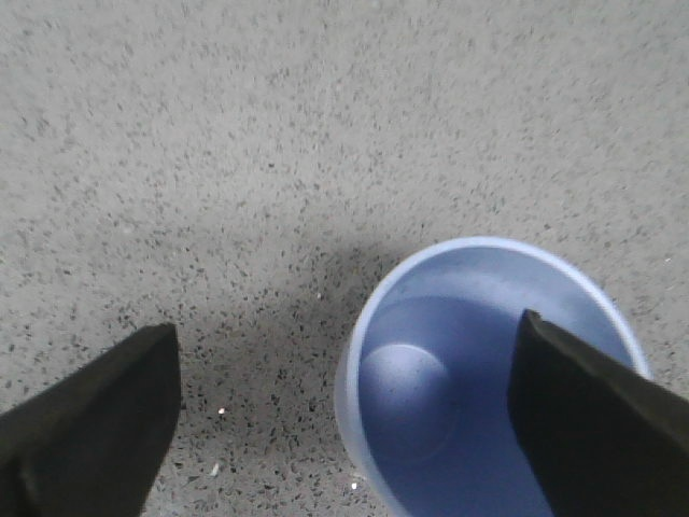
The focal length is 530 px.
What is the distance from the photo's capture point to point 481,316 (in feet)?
0.611

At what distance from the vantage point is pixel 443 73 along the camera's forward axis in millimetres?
291

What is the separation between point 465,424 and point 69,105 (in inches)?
9.07

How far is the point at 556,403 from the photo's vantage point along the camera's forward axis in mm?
92

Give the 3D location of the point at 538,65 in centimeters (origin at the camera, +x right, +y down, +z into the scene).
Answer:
(11.0, -9.6, 30.2)

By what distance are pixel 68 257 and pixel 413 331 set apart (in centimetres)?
15.1

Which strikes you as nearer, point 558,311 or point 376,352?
point 558,311

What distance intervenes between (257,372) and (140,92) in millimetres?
147

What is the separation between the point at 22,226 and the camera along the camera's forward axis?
229 mm

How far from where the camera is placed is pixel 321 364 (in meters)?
0.228

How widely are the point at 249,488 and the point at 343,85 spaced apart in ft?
0.638

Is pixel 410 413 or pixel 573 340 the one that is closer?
pixel 573 340

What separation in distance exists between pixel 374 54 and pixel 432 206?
9.2 cm

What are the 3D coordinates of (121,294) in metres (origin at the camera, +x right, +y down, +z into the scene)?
(-0.095, 0.025, 0.226)

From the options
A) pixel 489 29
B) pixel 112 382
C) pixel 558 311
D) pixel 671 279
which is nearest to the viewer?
pixel 112 382

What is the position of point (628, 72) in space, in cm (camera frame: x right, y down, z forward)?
(16.5, -9.4, 31.0)

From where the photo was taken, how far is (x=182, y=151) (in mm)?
252

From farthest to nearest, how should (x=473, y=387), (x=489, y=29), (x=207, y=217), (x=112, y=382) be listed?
(x=489, y=29) > (x=207, y=217) > (x=473, y=387) > (x=112, y=382)

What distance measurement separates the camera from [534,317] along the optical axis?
0.351 feet

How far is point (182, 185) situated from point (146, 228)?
2.6cm

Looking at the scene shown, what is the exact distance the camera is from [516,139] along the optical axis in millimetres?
283

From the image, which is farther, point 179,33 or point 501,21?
point 501,21

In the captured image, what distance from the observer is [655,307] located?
0.856ft
